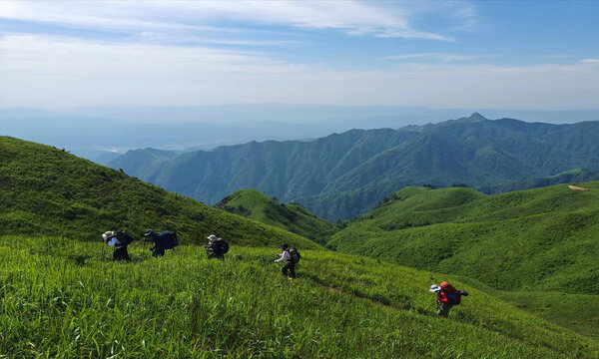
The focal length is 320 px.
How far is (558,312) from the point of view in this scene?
107ft

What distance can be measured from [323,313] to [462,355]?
145 inches

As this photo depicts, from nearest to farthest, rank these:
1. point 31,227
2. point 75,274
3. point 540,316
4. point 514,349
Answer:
point 75,274 < point 514,349 < point 31,227 < point 540,316

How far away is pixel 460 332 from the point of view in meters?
12.1

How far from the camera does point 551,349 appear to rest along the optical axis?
1576 centimetres

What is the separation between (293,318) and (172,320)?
278 centimetres

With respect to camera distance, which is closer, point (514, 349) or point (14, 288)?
point (14, 288)

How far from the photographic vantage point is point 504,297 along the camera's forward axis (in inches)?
1535

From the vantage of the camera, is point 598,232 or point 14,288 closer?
point 14,288

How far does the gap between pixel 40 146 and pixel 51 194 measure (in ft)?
54.1

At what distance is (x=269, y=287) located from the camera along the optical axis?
10.1 meters

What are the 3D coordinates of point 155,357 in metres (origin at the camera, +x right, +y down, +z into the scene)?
(-1.94, 2.39, 4.28)

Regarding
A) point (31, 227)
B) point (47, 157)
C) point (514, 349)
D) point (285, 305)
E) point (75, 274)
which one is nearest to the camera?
point (75, 274)

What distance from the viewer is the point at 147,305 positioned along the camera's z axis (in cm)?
600

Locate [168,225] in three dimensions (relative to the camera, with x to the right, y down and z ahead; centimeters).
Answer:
(-1366, 483, 3319)

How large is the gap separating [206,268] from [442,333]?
852 cm

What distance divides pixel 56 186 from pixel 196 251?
78.3ft

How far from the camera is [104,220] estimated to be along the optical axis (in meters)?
28.8

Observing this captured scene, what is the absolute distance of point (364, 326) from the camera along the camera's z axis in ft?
29.9

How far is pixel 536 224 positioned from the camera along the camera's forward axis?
60156mm

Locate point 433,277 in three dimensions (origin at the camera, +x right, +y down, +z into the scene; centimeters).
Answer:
(1191, 872, 2830)

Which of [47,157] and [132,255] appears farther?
[47,157]

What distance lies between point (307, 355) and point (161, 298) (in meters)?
3.05
